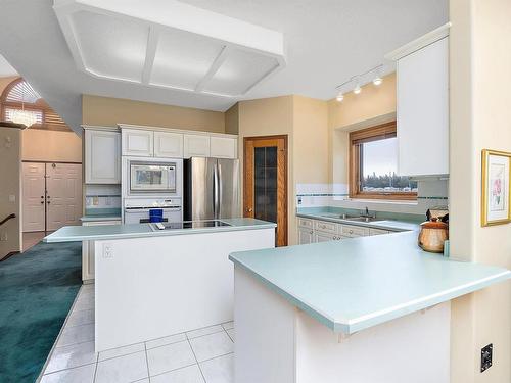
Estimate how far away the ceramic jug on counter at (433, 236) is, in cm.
149.3
